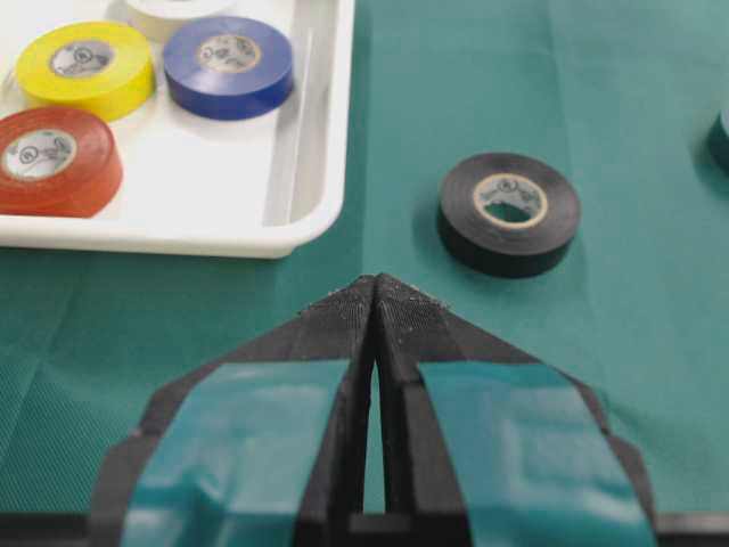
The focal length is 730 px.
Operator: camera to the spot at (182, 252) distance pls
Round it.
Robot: I'd say 12 inches.
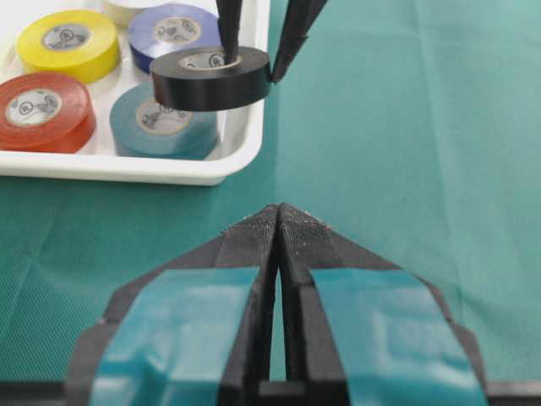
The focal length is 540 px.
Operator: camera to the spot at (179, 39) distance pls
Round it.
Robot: I'd say 16 inches.
